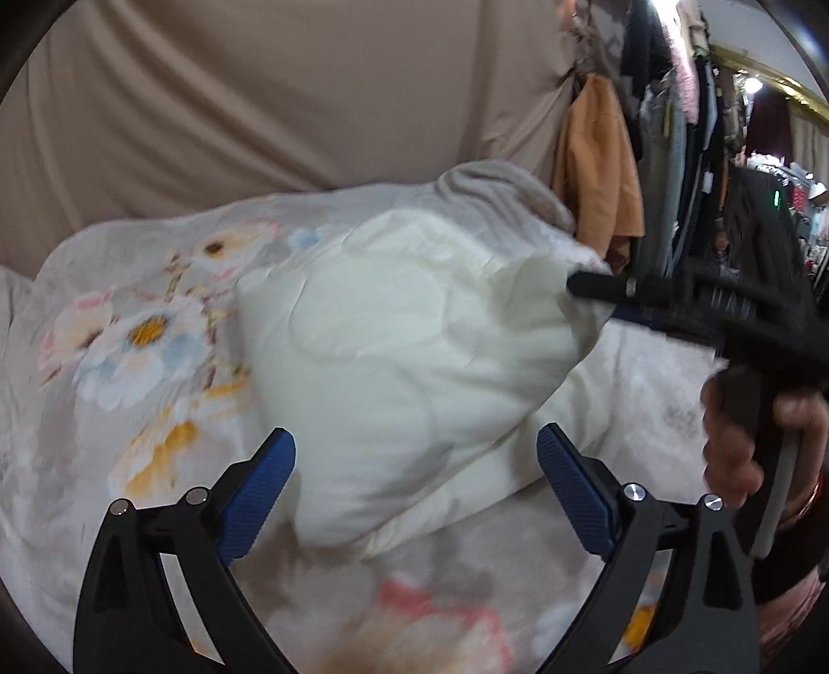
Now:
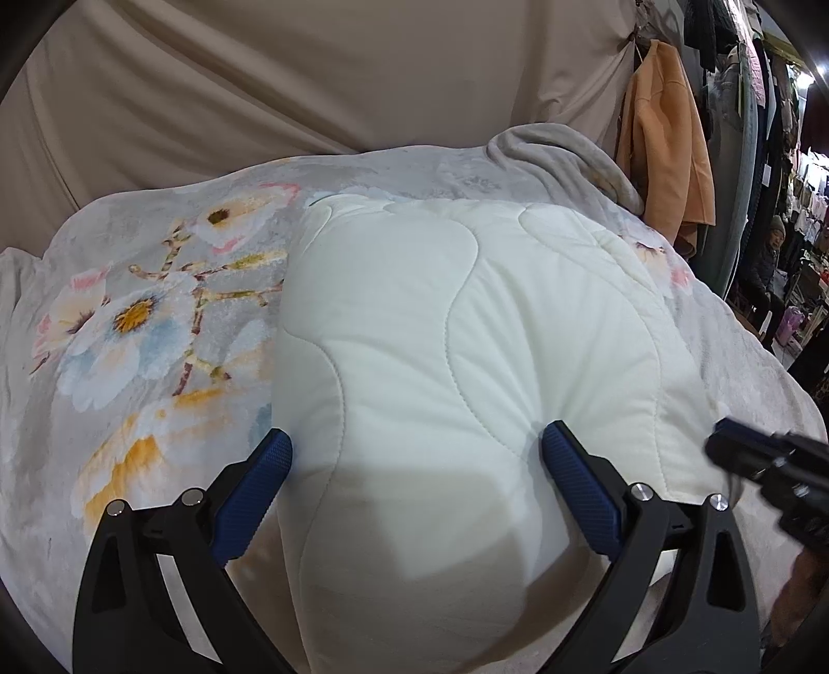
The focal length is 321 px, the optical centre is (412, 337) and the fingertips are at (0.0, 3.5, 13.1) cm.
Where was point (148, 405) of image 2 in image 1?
[182, 398]
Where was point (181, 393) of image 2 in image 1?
[210, 387]
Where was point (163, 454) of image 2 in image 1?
[203, 432]
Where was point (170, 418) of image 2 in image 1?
[204, 406]
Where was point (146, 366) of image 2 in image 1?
[172, 371]
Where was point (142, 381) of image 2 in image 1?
[171, 382]
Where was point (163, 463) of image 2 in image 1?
[204, 439]
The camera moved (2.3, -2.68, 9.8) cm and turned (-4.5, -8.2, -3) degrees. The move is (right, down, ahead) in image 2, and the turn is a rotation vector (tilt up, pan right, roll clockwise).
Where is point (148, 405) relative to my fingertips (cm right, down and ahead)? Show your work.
In image 1: (182, 398)
Lens distortion: too large to triangulate
Depth by eye ≈ 19.4 cm
Right of the camera ≈ -21.8 cm
Down from the camera ≈ 5.6 cm
Offset = (right, down, depth) - fingertips = (-21.8, 5.6, 19.4) - (0.0, 3.5, 13.1) = (-21.8, 2.1, 6.3) cm
Is that point where the fingertips would close? no
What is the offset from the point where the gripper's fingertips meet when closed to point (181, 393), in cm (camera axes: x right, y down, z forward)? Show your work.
In image 1: (210, 387)
Lens distortion: too large to triangulate
Depth by eye ≈ 20.8 cm
Right of the camera ≈ -18.8 cm
Down from the camera ≈ 4.5 cm
Offset = (right, down, depth) - fingertips = (-18.8, 4.5, 20.8) - (0.0, 3.5, 13.1) = (-18.8, 1.0, 7.7) cm
Is that point where the fingertips would close? no
